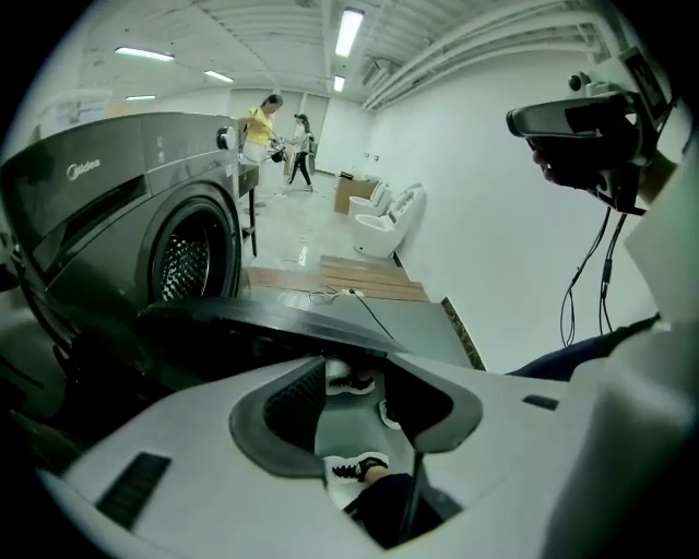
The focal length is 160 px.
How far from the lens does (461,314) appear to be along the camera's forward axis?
1.11 meters

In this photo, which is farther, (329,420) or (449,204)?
(449,204)

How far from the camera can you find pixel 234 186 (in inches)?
16.62

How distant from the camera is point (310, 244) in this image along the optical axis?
6.158ft

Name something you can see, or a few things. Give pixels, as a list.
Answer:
- cable (374, 316)
- drum (186, 260)

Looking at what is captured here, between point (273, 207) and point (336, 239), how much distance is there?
1196 mm

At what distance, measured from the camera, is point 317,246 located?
74.21 inches

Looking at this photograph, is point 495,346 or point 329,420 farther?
point 495,346

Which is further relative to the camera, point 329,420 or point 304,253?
point 304,253

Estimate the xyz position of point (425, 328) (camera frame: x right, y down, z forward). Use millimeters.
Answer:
(504, 352, 1050)

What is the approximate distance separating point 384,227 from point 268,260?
1347mm

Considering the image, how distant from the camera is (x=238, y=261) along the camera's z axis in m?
0.58

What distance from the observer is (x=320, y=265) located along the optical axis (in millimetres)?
1536

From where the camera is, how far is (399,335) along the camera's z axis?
3.115ft

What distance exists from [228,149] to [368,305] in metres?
1.03

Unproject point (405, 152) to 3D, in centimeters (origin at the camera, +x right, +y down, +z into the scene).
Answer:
(79.6, -185.9, 203.6)

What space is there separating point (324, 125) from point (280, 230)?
442.3 centimetres

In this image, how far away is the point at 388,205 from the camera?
7.937ft
